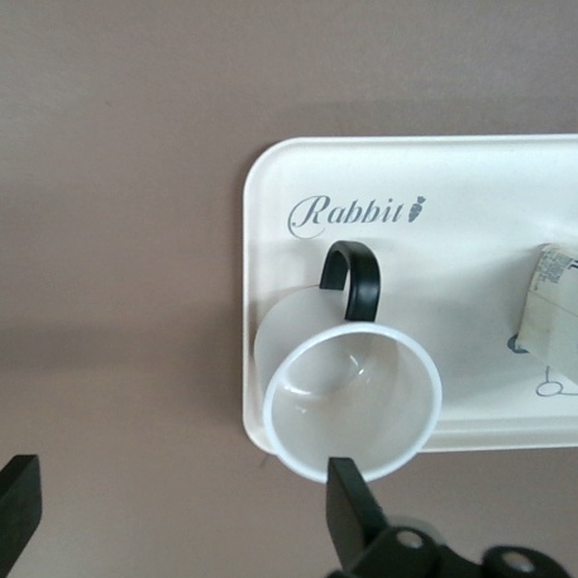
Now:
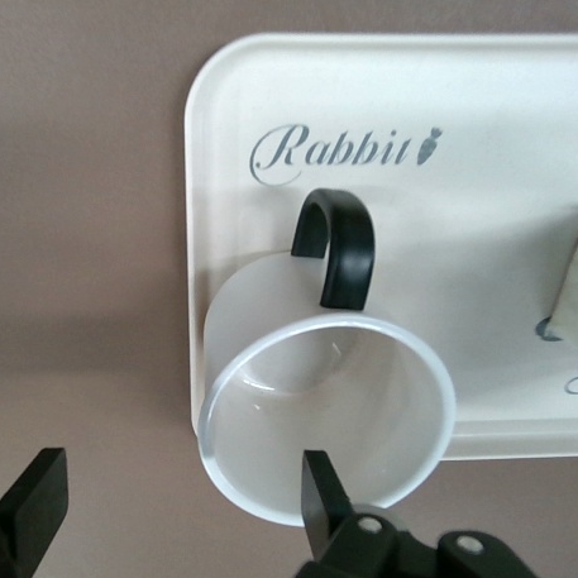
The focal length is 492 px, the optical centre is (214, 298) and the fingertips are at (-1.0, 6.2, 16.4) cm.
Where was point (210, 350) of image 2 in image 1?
[260, 360]
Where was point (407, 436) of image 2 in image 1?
[409, 419]
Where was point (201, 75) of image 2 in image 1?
[256, 164]
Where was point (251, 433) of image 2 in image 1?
[292, 424]
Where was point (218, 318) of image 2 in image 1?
[266, 334]
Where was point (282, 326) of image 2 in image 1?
[317, 334]
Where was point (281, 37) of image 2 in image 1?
[310, 138]
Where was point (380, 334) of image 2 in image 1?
[387, 338]
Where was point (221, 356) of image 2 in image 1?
[270, 363]
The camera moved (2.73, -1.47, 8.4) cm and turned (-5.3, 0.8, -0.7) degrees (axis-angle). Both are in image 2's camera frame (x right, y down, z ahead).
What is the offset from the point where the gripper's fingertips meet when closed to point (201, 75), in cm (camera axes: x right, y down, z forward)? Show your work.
Same point in image 1: (256, 164)
Lens distortion: small
Without the rotation = (256, 164) rotated by (5.3, -0.8, 0.7) degrees = (252, 114)
Disparity in x = 252 − 201 = 51 px
Pixels from centre = 252 − 214 = 38 px
Depth = (focal length × move right − pixels from centre × move ahead) ÷ disparity = (492 × 2.73 − 38 × 8.4) ÷ 51 = (1343.16 − 319.2) ÷ 51 = 1023.96 ÷ 51 = 20.1 cm
Right of the camera = (x − centre x) × depth ÷ focal length = (201 − 214) × 20.1 ÷ 492 = -0.5 cm
Down from the camera = (y − centre y) × depth ÷ focal length = (75 − 298) × 20.1 ÷ 492 = -9.1 cm
Offset = (right, down, depth) − fingertips = (-0.5, -9.1, 20.1) − (-1.0, 6.2, 16.4) = (0.5, -15.3, 3.7) cm
Would closing now pinch that exact spot? no
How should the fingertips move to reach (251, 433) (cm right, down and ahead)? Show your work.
Same point in image 1: (292, 424)
Lens distortion: small
Without the rotation = (292, 424) rotated by (5.3, -0.8, 0.7) degrees = (282, 377)
Disparity in y = 377 − 433 = -56 px
Pixels from centre = 377 − 298 = 79 px
Depth = (focal length × move down − pixels from centre × move ahead) ÷ disparity = (492 × (-1.47) − 79 × 8.4) ÷ (-56) = (-723.24 − 663.6) ÷ (-56) = -1386.84 ÷ (-56) = 24.8 cm
Right of the camera = (x − centre x) × depth ÷ focal length = (251 − 214) × 24.8 ÷ 492 = 1.9 cm
Down from the camera = (y − centre y) × depth ÷ focal length = (433 − 298) × 24.8 ÷ 492 = 6.8 cm
Offset = (right, down, depth) − fingertips = (1.9, 6.8, 24.8) − (-1.0, 6.2, 16.4) = (2.9, 0.6, 8.4) cm
Would closing now pinch that exact spot? no
